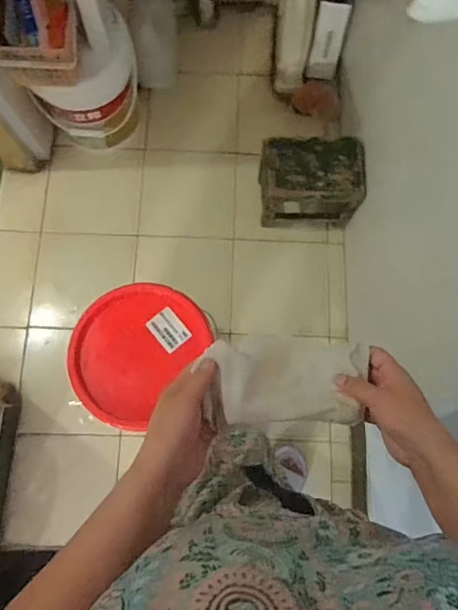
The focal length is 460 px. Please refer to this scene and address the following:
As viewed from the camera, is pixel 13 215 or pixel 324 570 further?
pixel 13 215

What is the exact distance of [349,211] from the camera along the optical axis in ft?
4.457

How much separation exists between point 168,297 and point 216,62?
106.6cm

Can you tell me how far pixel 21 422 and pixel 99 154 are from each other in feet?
2.839

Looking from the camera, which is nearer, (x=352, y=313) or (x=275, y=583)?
(x=275, y=583)

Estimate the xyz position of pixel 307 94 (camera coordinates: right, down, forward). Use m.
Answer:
(0.267, -0.713, 1.534)

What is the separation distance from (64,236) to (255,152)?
68.0cm

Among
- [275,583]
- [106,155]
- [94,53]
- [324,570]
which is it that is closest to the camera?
[275,583]

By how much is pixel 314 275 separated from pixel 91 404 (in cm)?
82.4

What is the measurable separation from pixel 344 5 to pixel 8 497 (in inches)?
68.23

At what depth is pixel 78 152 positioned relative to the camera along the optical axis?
1.480m

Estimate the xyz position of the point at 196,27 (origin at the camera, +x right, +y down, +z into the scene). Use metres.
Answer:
(-0.110, -0.954, 1.557)

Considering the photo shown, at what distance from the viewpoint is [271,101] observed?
1596 mm

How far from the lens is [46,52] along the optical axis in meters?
1.025

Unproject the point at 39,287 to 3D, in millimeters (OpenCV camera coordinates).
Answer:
(-593, -56, 1448)

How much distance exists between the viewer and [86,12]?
1091mm

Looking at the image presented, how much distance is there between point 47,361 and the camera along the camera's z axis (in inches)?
53.45

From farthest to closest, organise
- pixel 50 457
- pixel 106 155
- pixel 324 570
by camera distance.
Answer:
pixel 106 155 → pixel 50 457 → pixel 324 570

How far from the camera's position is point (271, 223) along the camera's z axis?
1.477 m

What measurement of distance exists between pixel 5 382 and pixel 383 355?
1.205 meters

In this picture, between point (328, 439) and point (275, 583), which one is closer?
point (275, 583)

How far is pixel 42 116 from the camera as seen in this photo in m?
1.339

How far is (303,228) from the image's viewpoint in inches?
58.17
